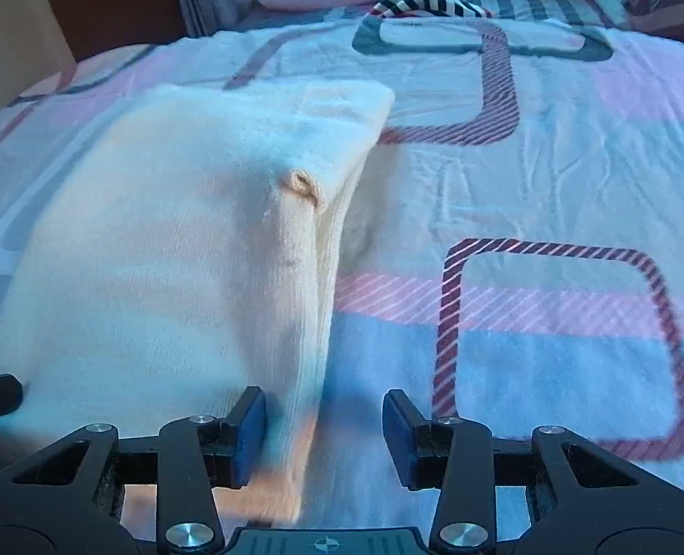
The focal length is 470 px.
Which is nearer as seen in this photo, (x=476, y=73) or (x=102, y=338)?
(x=102, y=338)

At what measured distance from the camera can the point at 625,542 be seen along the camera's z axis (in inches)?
1.94

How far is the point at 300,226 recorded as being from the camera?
0.579 feet

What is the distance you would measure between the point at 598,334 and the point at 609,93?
8.96 inches

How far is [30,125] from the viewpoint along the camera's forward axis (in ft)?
1.48

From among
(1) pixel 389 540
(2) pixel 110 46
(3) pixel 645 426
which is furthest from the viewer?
(2) pixel 110 46

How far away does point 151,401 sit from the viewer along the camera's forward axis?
0.498 ft

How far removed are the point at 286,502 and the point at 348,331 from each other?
8.5 cm

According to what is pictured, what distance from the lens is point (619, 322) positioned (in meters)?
0.17

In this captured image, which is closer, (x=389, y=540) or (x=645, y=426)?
(x=389, y=540)

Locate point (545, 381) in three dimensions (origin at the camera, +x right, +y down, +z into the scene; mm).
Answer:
(78, 39, 163)

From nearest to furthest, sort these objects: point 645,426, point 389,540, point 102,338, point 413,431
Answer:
1. point 389,540
2. point 413,431
3. point 645,426
4. point 102,338

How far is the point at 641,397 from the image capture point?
0.485 feet

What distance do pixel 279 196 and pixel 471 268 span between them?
9.2cm

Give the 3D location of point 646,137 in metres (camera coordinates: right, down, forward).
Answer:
(0.202, -0.094, 0.252)

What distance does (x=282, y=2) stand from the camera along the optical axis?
151.6 cm

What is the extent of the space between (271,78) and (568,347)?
336 mm

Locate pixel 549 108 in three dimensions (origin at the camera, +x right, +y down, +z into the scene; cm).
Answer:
(14.5, -11.9, 28.8)

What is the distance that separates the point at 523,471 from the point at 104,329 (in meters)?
0.16

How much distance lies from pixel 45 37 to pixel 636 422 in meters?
2.86

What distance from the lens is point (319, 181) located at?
183 millimetres

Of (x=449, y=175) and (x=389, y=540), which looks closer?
(x=389, y=540)

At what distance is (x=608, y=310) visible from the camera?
0.585ft
